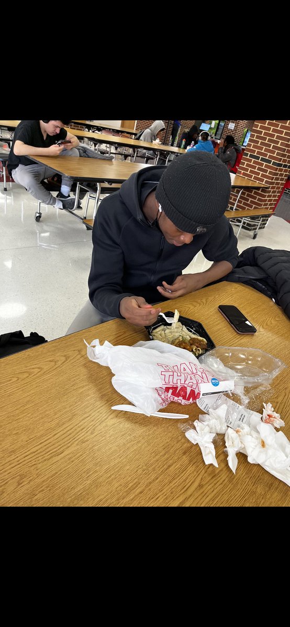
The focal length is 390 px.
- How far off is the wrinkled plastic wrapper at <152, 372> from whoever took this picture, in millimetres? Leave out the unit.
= 797
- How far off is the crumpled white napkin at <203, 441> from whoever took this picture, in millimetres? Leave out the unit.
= 764
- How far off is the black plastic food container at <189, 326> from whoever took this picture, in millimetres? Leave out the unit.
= 1043
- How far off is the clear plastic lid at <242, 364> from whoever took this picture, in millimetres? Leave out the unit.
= 979
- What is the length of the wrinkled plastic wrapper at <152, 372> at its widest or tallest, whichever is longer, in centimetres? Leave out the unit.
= 30.2
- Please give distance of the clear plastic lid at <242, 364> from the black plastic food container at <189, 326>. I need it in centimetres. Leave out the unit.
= 16.9
